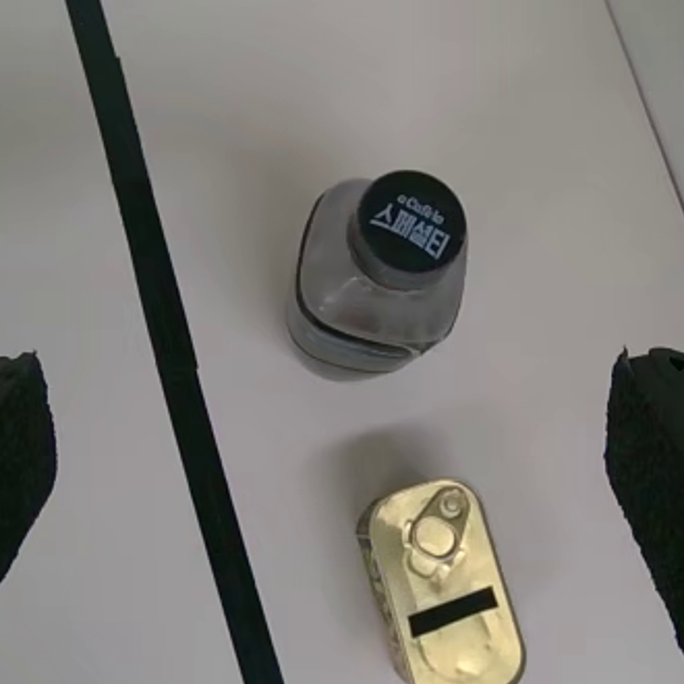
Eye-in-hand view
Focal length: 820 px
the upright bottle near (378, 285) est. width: 0.06 m
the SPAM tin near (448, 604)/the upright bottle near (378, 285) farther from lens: the SPAM tin
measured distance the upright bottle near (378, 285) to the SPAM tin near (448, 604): 0.16 m
